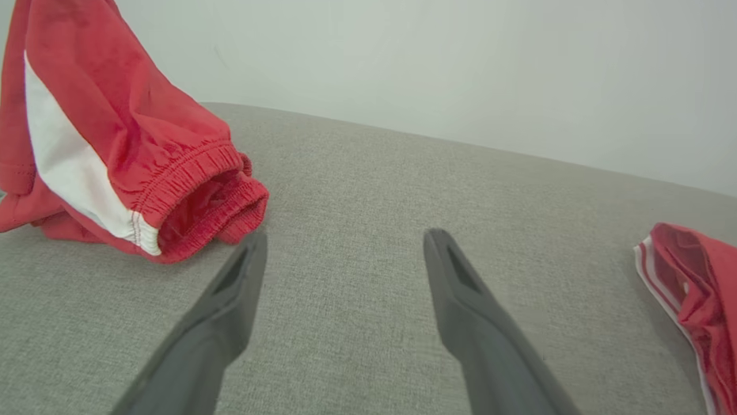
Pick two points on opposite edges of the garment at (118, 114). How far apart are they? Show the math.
Physical span: about 13.7 cm
Endpoints: (1, 92), (229, 135)
Apparent span = sqrt((229 - 1)^2 + (135 - 92)^2) = 232 px
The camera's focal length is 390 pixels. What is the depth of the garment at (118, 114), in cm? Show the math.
Depth = focal length * physical span / apparent span = 390 * 13.7 / 232 = 23.0 cm
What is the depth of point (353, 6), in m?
0.569
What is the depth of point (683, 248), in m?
0.248
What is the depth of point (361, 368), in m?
0.201
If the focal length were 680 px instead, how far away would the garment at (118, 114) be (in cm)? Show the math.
Depth = focal length * physical span / apparent span = 680 * 13.7 / 232 = 40.2 cm
